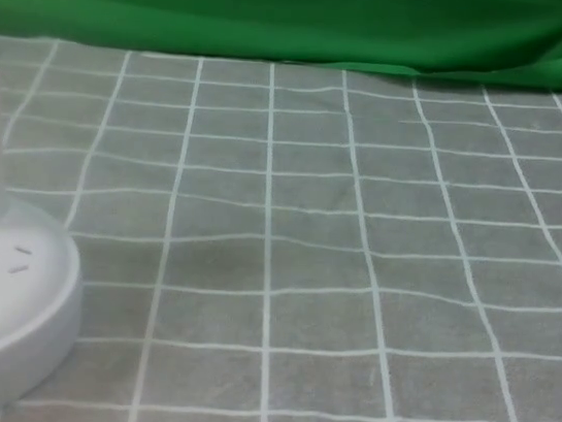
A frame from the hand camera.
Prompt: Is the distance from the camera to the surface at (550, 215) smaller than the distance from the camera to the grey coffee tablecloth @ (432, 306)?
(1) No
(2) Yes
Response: 1

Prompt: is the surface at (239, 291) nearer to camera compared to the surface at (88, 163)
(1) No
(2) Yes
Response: 2

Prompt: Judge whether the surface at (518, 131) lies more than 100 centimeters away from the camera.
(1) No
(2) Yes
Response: 1

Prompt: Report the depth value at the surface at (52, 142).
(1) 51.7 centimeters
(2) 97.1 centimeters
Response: 1

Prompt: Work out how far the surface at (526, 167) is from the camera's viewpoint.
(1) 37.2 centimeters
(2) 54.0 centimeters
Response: 2

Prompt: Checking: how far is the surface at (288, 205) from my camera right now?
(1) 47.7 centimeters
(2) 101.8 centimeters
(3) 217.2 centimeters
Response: 1

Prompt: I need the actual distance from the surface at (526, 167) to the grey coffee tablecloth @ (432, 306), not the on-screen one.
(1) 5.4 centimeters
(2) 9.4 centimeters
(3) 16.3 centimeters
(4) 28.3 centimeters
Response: 3

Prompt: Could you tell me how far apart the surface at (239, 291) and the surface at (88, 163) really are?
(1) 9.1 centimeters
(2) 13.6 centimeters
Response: 2

